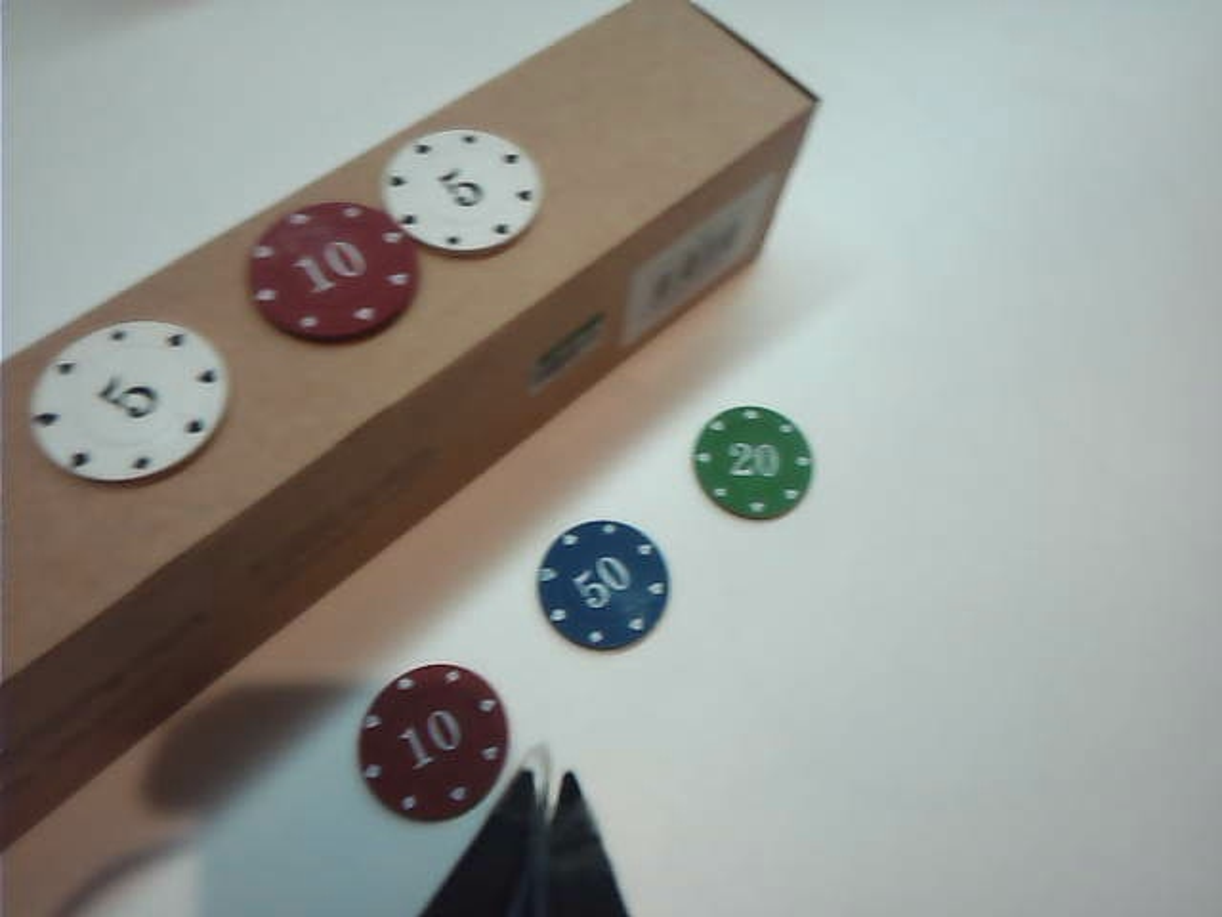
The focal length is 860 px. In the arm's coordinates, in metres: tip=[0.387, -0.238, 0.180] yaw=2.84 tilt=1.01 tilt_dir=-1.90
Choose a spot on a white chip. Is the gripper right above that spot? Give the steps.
White chip: pixel (125, 405)
Spot straight below the gripper: (554, 880)
Gap right in the image ≈ -0.094 m
Gap up in the image ≈ 0.085 m
Image right, in the arm's axes = (cos(yaw), sin(yaw)) = (cos(2.84), sin(2.84)) = (-0.955, 0.297)
Image up, in the arm's axes = (-sin(yaw), cos(yaw)) = (-0.297, -0.955)
Move = gap right × image right + gap up × image up = -0.094 × (-0.955, 0.297) + 0.085 × (-0.297, -0.955) = (0.065, -0.109) m
Target = tip + move = (0.387, -0.238) + (0.065, -0.109) = (0.452, -0.347) m
Distance to move = √(0.065² + (-0.109)²) = 0.127 m
Lined up (within 0.02 m)? 0.127 ≥ 0.02, so no
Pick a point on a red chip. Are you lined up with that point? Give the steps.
Red chip: pixel (434, 730)
Spot straight below the gripper: (554, 880)
Gap right in the image ≈ -0.033 m
Gap up in the image ≈ 0.035 m
Image right, in the arm's axes = (cos(yaw), sin(yaw)) = (cos(2.84), sin(2.84)) = (-0.955, 0.297)
Image up, in the arm's axes = (-sin(yaw), cos(yaw)) = (-0.297, -0.955)
Move = gap right × image right + gap up × image up = -0.033 × (-0.955, 0.297) + 0.035 × (-0.297, -0.955) = (0.021, -0.043) m
Target = tip + move = (0.387, -0.238) + (0.021, -0.043) = (0.408, -0.281) m
Distance to move = √(0.021² + (-0.043)²) = 0.048 m
Lined up (within 0.02 m)? 0.048 ≥ 0.02, so no
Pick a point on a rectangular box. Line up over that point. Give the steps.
Rectangular box: pixel (659, 128)
Spot straight below the gripper: (554, 880)
Gap right in the image ≈ 0.019 m
Gap up in the image ≈ 0.182 m
Image right, in the arm's axes = (cos(yaw), sin(yaw)) = (cos(2.84), sin(2.84)) = (-0.955, 0.297)
Image up, in the arm's axes = (-sin(yaw), cos(yaw)) = (-0.297, -0.955)
Move = gap right × image right + gap up × image up = 0.019 × (-0.955, 0.297) + 0.182 × (-0.297, -0.955) = (-0.072, -0.168) m
Target = tip + move = (0.387, -0.238) + (-0.072, -0.168) = (0.315, -0.406) m
Distance to move = √((-0.072)² + (-0.168)²) = 0.183 m
Already lined up (within 0.02 m)? 0.183 ≥ 0.02, so no
